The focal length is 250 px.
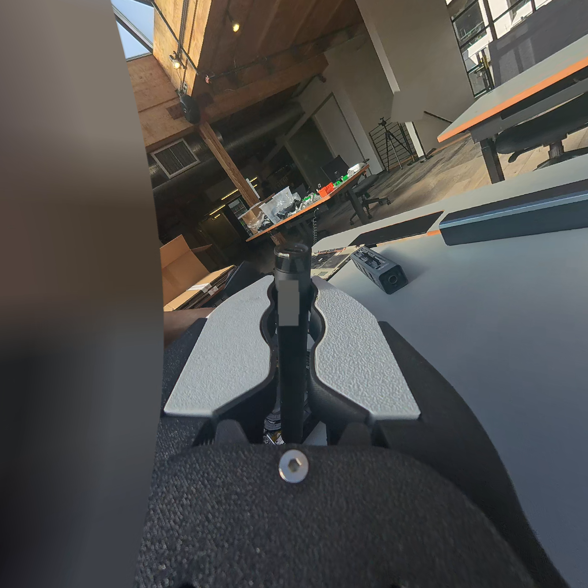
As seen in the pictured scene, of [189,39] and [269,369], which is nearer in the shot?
[269,369]

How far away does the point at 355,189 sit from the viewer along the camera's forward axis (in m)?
3.816

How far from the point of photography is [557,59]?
4.140 feet

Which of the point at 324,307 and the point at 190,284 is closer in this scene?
the point at 324,307

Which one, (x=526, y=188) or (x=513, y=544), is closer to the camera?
(x=513, y=544)

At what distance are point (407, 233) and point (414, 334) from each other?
33.5 centimetres

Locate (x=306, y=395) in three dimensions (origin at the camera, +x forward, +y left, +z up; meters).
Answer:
(0.262, -0.013, -0.108)

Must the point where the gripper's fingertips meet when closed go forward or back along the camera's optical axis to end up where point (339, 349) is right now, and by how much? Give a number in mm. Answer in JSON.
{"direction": "back", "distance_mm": 62}

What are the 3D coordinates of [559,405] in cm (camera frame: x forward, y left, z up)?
(17.1, -18.3, -7.7)

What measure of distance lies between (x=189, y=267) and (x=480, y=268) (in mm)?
2544

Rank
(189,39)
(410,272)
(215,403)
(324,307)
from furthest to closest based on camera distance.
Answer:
1. (189,39)
2. (410,272)
3. (324,307)
4. (215,403)

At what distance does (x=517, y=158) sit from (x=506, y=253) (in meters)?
3.153

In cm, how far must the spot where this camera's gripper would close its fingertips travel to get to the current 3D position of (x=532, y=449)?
19.0

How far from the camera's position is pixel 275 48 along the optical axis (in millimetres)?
4700

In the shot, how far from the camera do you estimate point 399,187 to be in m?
4.419

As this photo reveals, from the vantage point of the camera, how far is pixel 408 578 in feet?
0.122

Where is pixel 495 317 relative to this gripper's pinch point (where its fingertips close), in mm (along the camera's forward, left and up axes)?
(110, -209, -32)

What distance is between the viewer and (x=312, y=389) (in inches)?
2.91

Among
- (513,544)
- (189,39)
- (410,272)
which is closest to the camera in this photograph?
(513,544)

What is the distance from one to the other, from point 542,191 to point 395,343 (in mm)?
386

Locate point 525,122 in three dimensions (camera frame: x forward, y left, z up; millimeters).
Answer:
(1524, -1428, 1059)

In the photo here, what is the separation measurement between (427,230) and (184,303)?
1603 mm

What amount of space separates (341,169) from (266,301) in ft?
14.658

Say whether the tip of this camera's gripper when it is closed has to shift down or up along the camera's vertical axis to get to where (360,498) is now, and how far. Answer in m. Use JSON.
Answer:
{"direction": "down", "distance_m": 0.046}

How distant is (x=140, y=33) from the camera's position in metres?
3.866

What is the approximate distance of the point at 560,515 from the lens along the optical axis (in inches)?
5.25

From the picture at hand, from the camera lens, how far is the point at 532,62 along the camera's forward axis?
5.135 ft
